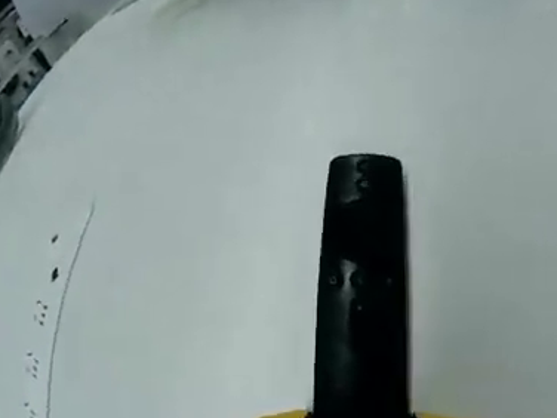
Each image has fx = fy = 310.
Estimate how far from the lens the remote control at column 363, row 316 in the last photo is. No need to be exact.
~0.11 m.
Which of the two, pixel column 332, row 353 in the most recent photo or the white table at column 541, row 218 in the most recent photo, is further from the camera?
The white table at column 541, row 218 in the most recent photo.
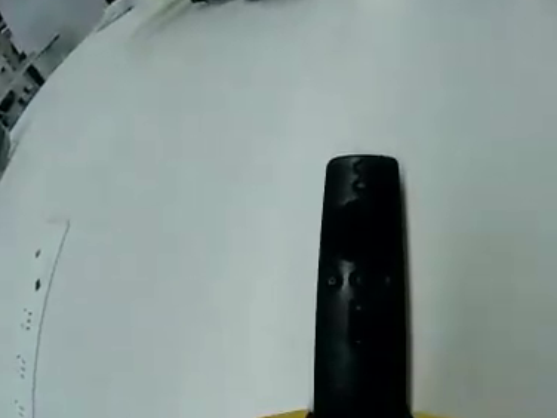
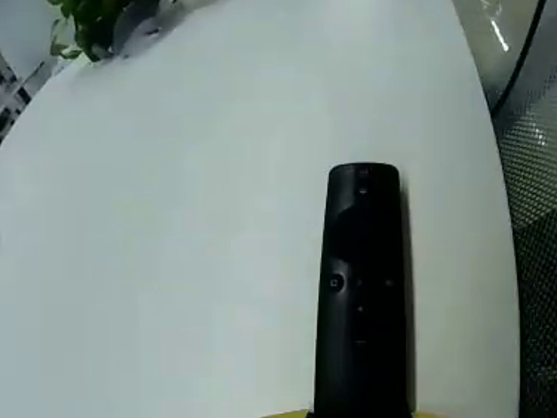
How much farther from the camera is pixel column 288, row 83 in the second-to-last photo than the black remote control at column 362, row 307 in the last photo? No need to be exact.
0.13 m.
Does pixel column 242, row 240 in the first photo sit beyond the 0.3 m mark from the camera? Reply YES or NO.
NO.
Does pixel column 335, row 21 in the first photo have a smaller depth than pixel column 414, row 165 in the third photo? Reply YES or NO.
NO.
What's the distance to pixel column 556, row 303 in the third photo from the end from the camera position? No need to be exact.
~0.11 m.
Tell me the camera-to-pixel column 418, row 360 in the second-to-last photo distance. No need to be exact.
~0.12 m.
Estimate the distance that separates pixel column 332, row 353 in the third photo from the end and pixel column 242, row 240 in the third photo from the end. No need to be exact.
~0.09 m.
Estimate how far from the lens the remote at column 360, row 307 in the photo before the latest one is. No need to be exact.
~0.11 m.
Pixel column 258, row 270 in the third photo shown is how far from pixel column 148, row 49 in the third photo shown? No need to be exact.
~0.46 m.
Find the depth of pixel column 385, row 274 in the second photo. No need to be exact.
~0.11 m.
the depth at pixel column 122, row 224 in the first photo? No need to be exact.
~0.21 m.
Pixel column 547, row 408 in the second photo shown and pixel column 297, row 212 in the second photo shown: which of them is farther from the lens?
Pixel column 297, row 212 in the second photo shown.
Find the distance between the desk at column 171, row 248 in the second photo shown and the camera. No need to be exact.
~0.19 m.
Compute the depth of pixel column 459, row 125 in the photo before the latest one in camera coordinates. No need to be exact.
~0.17 m.
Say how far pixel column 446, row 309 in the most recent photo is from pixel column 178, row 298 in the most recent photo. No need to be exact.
~0.14 m.
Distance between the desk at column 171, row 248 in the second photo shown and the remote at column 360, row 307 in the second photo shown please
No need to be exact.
~0.13 m.
